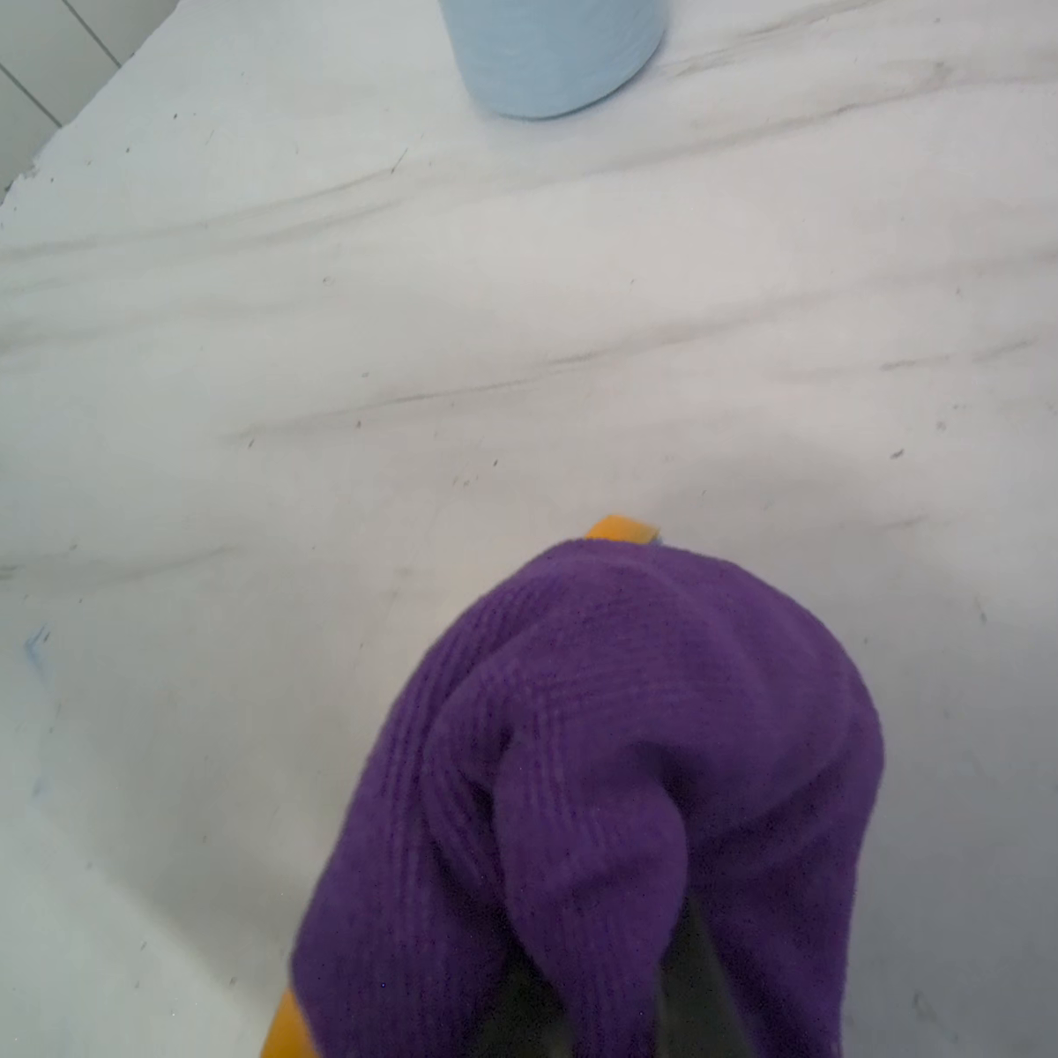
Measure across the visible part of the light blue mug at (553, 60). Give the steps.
True size ~ 8.9 cm
Endpoints: (456, 60), (651, 60)
Size in the image = 651 - 456 = 195 px
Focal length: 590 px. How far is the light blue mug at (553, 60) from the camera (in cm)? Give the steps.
Distance from the camera = focal length * true size / size in the image = 590 * 8.9 / 195 = 26.9 cm
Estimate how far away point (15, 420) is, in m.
0.270
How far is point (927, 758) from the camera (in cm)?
15.2
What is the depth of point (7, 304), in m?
0.306
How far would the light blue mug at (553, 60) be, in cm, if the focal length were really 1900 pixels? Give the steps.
Distance from the camera = focal length * true size / size in the image = 1900 * 8.9 / 195 = 86.7 cm
